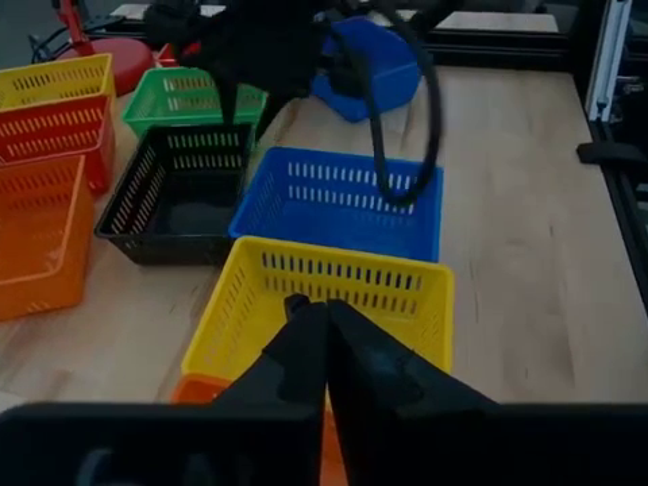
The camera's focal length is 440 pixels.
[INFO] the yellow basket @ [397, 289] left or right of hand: right
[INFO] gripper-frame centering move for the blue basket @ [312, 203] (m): 0.01 to the right, 0.05 down
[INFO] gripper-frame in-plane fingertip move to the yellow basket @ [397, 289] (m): 0.07 to the right, 0.08 down
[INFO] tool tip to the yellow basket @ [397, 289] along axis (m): 0.19
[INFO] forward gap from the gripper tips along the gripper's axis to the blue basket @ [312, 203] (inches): 13
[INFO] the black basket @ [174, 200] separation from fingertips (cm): 38
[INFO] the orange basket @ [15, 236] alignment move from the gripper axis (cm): 29 to the left, 8 down
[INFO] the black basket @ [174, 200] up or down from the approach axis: down
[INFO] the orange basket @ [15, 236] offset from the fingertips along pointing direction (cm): 32
